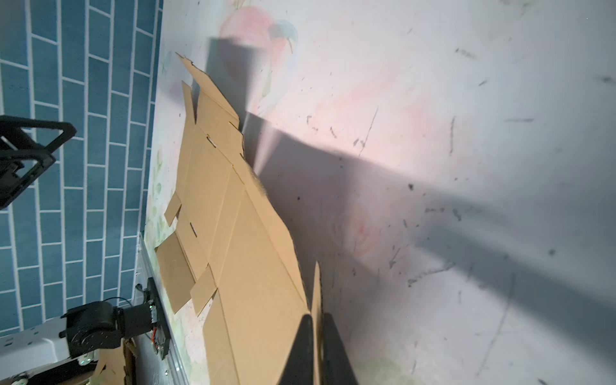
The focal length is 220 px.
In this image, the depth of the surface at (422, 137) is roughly 12.2 cm.
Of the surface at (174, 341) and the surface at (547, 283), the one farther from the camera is the surface at (174, 341).
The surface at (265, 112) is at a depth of 22.5 cm.
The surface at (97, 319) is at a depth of 43.7 cm.
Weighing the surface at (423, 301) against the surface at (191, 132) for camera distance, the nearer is the surface at (423, 301).
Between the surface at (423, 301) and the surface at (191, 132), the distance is 39.7 cm.
